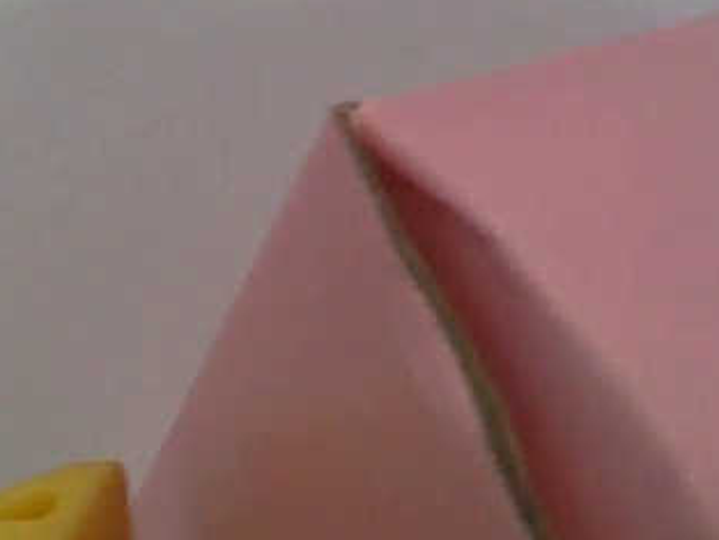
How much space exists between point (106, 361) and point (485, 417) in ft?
0.324

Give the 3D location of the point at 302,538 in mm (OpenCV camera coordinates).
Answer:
(-5, 25, 86)

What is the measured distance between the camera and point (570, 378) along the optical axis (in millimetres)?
64

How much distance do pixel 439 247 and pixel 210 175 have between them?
0.361ft

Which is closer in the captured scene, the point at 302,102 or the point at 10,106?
the point at 10,106

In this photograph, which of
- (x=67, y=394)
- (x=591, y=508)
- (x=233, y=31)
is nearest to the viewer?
(x=591, y=508)

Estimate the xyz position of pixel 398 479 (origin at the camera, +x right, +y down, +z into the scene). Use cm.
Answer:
(0.3, 1.6, 7.2)

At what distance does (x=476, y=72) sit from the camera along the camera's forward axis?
0.218 meters

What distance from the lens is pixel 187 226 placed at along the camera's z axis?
0.165m

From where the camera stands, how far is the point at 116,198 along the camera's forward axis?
160 millimetres

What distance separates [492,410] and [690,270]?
2.1cm

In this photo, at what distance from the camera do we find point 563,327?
6.4cm

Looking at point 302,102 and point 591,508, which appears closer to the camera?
point 591,508

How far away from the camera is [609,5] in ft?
0.840

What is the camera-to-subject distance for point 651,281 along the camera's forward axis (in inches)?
2.73

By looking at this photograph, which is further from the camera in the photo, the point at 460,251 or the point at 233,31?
the point at 233,31

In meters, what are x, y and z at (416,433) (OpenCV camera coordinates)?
(0.004, 0.012, 0.070)

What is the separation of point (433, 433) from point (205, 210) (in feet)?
0.355

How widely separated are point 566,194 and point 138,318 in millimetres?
102

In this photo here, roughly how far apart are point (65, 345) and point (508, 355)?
101mm

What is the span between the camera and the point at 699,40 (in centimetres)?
9.1

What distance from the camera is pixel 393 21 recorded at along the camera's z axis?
0.689ft

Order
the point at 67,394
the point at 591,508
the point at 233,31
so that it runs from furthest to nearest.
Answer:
the point at 233,31, the point at 67,394, the point at 591,508
